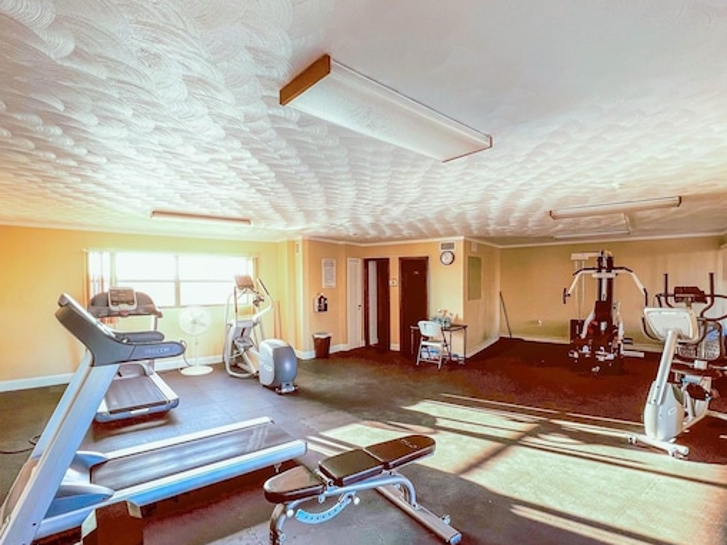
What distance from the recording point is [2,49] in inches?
54.2

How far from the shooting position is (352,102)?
176cm

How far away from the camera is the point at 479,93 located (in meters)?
1.80

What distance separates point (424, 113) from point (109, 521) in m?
1.96

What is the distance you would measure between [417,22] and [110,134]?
187 centimetres

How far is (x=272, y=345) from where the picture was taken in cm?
532

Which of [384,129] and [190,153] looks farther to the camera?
[190,153]

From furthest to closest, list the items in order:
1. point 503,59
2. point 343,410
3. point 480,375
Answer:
point 480,375
point 343,410
point 503,59

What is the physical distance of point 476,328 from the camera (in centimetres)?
791

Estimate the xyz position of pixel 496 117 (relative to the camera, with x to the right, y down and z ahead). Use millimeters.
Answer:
(691, -804, 2060)

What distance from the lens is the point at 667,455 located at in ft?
10.8

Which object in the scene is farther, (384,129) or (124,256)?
(124,256)

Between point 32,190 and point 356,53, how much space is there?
3.64 m

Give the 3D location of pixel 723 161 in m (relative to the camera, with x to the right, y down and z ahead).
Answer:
(2.59, -0.79, 2.88)

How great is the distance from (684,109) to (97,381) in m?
3.49

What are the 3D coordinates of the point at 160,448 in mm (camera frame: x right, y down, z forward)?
(-1668, 1453, 3028)

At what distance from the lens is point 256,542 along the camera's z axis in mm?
2175

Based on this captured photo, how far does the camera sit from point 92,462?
8.88ft

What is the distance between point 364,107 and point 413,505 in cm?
235

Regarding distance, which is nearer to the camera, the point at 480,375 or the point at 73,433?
the point at 73,433

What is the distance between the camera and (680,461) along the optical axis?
3.19 m

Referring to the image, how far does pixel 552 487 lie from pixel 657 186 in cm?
281

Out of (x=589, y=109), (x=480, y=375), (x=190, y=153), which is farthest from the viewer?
(x=480, y=375)
